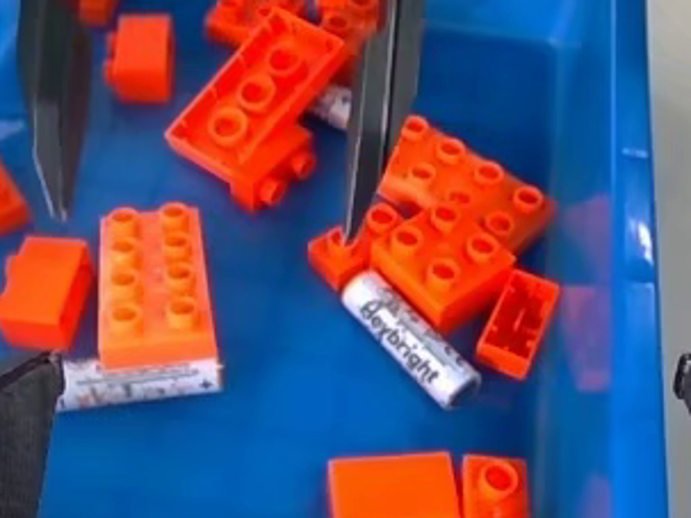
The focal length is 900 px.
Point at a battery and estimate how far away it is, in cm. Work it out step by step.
Location: (368, 297)
Edge pixels: (351, 280), (467, 396)
Span in pixels = sqrt((467 - 351)^2 + (396 - 280)^2) = 164 px
Physical span: about 4.5 cm
Depth = focal length * physical span / span in pixels = 900 * 4.5 / 164 = 24.7 cm
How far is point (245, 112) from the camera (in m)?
0.284
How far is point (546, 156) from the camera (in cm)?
29.2
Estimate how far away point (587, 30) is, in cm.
28.7
